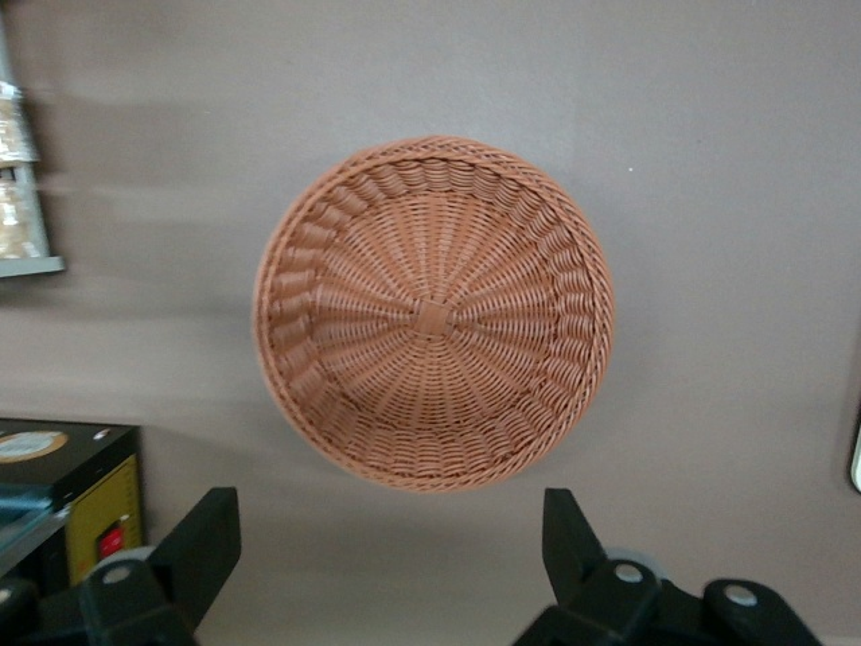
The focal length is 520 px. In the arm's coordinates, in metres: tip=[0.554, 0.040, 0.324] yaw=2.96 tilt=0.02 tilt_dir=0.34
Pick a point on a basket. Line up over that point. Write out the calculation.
Basket: at (435, 295)
Where the gripper would land: (423, 329)
Error right in the picture ≈ 0.011 m
Error up in the picture ≈ 0.030 m
Picture right, in the arm's axes = (cos(yaw), sin(yaw)) = (cos(2.96), sin(2.96)) = (-0.984, 0.181)
Picture up, in the arm's axes = (-sin(yaw), cos(yaw)) = (-0.181, -0.984)
Move = error right · picture right + error up · picture up = 0.011 · (-0.984, 0.181) + 0.030 · (-0.181, -0.984) = (-0.016, -0.028) m
Target = tip + move = (0.554, 0.040) + (-0.016, -0.028) = (0.538, 0.012) m
Length of the move = √((-0.016)² + (-0.028)²) = 0.032 m
Lined up to begin with (within 0.02 m)? 0.032 ≥ 0.02, so no
